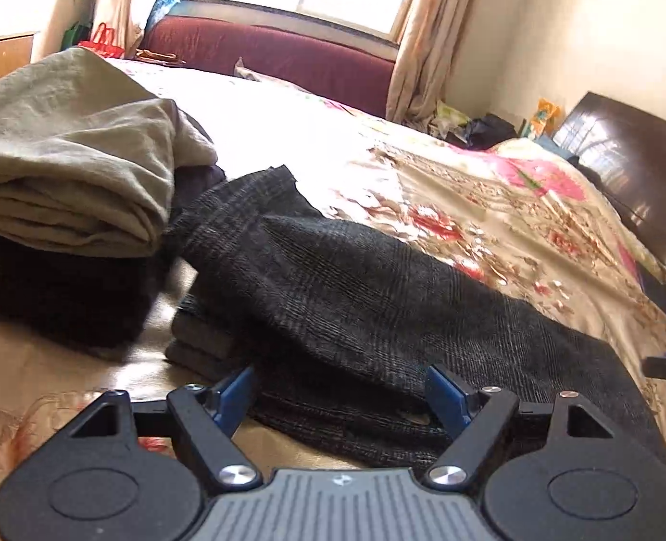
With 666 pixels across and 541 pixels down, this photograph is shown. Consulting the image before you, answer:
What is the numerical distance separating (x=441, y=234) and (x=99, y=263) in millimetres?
419

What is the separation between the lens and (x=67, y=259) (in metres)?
0.15

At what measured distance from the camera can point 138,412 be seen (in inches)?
3.30

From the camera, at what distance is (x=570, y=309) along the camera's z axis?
1.383ft

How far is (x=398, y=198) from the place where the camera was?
52.8 cm

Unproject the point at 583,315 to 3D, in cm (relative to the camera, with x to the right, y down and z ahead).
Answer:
(35.6, 6.0, 41.9)

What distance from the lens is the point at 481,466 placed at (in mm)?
60

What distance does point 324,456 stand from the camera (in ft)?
0.51

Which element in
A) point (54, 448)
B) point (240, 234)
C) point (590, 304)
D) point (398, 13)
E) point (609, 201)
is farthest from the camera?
point (398, 13)

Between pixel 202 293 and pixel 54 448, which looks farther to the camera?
pixel 202 293

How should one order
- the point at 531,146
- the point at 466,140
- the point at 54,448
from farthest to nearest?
the point at 466,140 > the point at 531,146 > the point at 54,448

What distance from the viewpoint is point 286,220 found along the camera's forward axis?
0.711 feet

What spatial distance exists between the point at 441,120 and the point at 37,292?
2.26 metres

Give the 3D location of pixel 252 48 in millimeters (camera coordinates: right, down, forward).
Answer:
(-484, -1328, 1809)

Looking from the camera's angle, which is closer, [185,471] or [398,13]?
[185,471]

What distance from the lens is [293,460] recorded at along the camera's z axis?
0.488 ft

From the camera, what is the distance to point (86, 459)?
0.174 feet

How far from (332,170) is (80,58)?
0.39 metres

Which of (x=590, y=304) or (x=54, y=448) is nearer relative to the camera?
(x=54, y=448)

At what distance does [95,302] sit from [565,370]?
35.4cm

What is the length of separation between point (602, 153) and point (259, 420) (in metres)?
1.62

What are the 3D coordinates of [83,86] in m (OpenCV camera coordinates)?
(-0.204, -0.153, 0.212)

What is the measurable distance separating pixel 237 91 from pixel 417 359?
3.085ft
